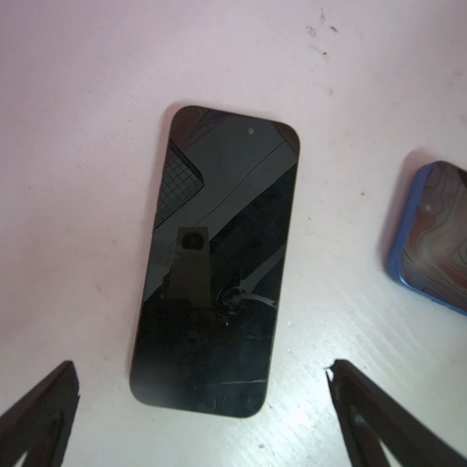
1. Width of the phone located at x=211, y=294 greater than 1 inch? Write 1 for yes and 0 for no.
1
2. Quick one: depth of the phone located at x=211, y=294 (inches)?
Around 5.5 inches.
